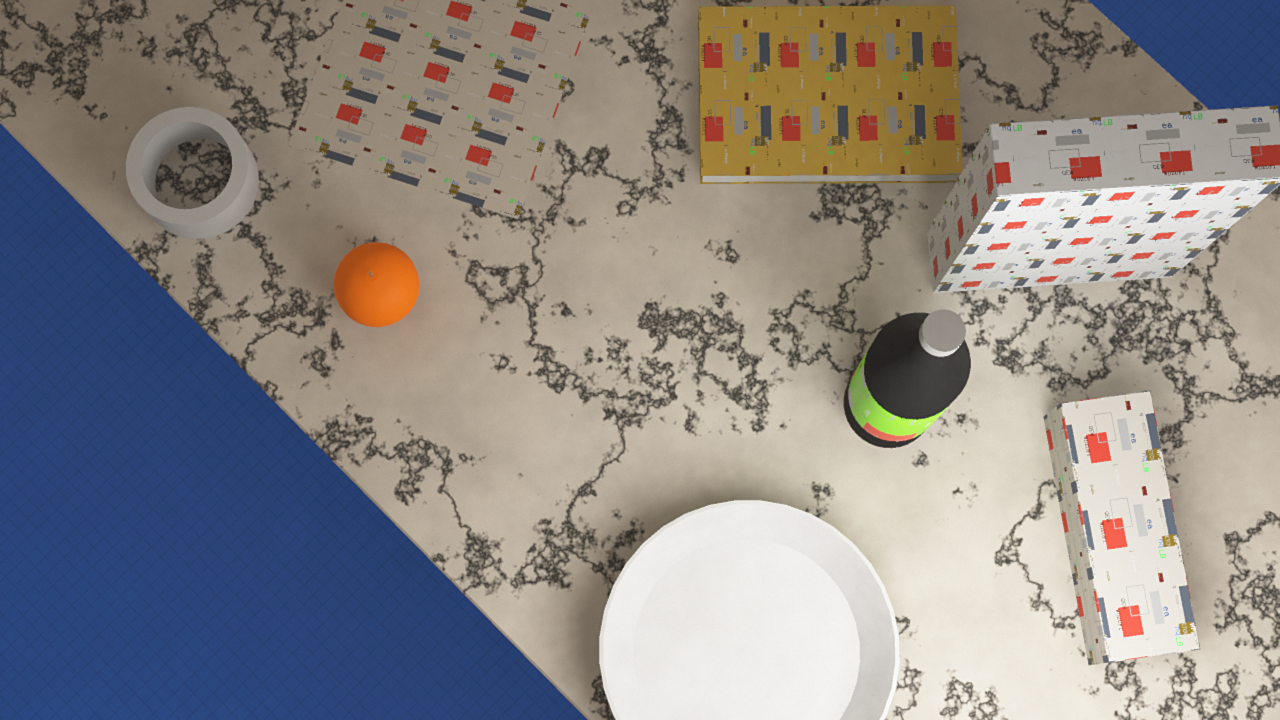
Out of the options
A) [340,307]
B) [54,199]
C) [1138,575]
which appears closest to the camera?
[1138,575]

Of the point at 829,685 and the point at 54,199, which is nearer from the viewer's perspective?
the point at 829,685

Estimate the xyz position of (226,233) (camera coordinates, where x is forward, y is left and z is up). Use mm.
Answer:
(1664, 354, 108)

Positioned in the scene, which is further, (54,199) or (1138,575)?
(54,199)

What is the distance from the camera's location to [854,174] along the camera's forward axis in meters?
1.649

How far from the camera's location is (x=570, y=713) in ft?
7.483

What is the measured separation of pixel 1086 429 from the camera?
61.52 inches

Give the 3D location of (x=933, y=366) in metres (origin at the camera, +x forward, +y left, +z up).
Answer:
(1.389, -0.210, -0.005)

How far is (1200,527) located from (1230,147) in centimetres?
38.7

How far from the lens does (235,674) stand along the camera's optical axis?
7.509 feet

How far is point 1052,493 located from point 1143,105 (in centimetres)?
35.1

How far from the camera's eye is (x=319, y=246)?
1662 mm

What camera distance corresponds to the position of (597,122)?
5.523ft

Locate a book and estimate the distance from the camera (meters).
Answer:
(829,94), 1.663 meters

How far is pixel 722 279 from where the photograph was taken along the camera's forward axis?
1.657 metres

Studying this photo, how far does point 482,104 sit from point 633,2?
161mm

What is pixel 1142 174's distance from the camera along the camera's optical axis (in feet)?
4.468

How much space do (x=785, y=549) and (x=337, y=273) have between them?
43.5 cm
